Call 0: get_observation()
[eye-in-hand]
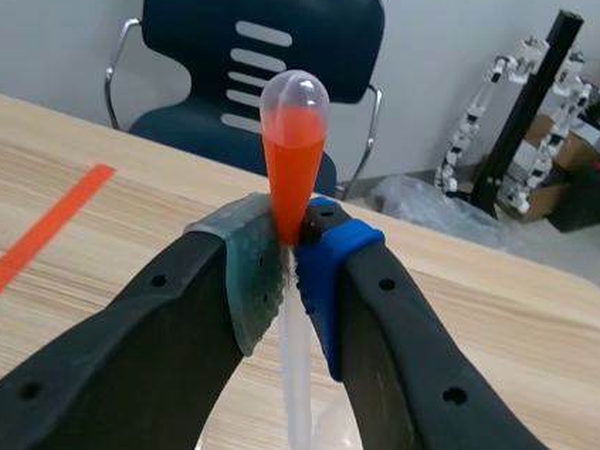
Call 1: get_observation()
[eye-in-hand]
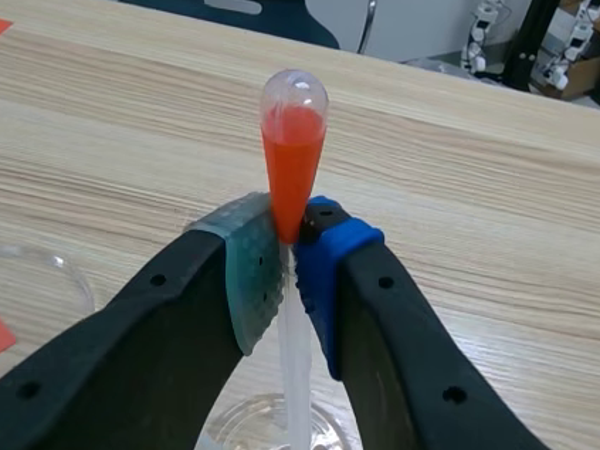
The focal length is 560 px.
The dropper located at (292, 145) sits 3 in from the camera.
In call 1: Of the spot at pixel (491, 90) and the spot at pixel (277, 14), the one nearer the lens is the spot at pixel (491, 90).
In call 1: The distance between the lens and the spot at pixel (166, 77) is 16 in.
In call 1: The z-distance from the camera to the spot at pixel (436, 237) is 13 in.
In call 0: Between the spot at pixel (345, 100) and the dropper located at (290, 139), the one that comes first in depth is the dropper located at (290, 139).
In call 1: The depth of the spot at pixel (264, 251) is 4 in.
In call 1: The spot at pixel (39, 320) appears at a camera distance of 10 in.
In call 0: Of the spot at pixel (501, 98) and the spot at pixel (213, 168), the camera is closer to the spot at pixel (213, 168).
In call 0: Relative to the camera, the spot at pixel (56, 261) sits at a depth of 17 in.
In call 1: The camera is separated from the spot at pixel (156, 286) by 3 in.
